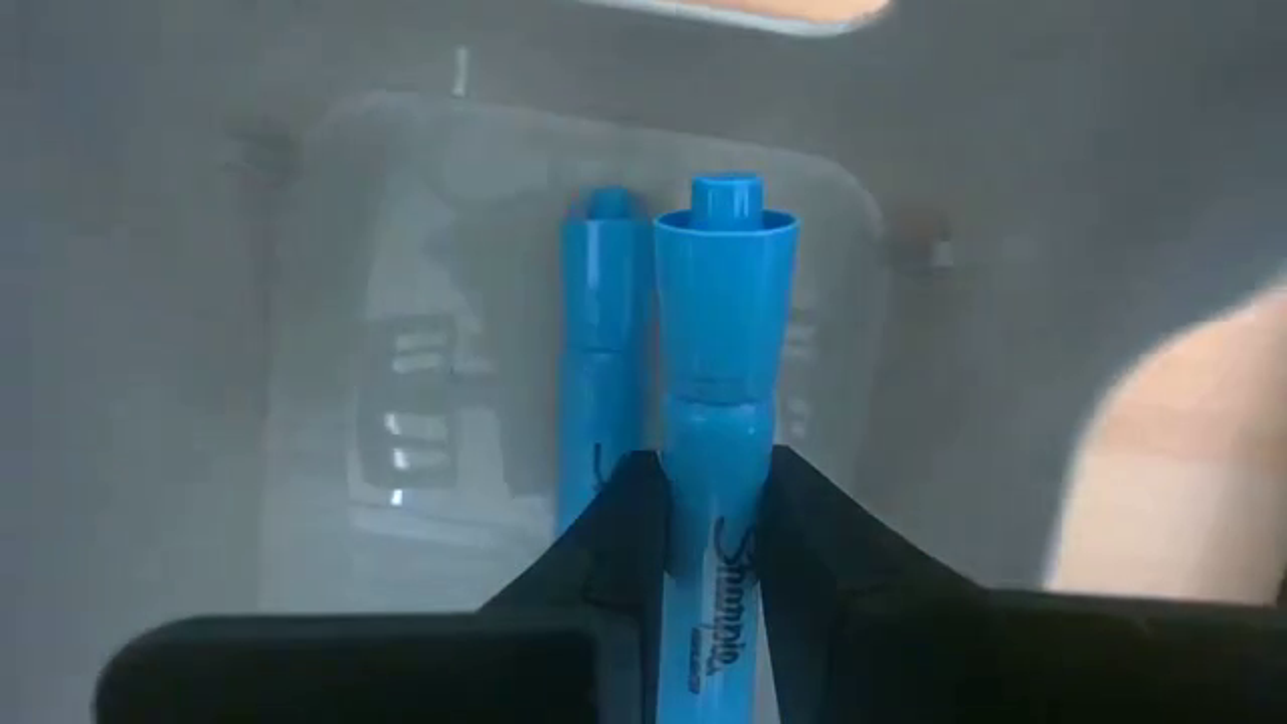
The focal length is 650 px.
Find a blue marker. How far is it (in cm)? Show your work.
Position in the image: (606, 228)
Endpoints: (561, 360), (643, 362)
Size in the image = √((643 − 561)² + (362 − 360)²) = 82 px
Actual size ≈ 1.4 cm
Distance from the camera = focal length × actual size / size in the image = 650 × 1.4 / 82 = 11.1 cm
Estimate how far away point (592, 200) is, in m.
0.126
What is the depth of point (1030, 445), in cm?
9.2
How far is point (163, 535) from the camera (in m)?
0.134
